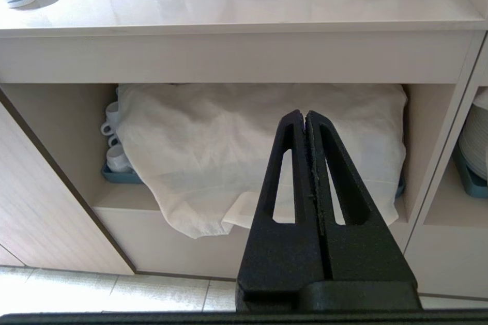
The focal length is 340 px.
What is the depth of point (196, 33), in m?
0.499
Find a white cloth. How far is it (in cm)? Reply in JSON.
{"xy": [196, 132], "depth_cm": 81.5}
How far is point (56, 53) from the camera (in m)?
0.552
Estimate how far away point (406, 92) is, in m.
0.808
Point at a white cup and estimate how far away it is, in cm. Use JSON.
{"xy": [118, 161], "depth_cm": 89.8}
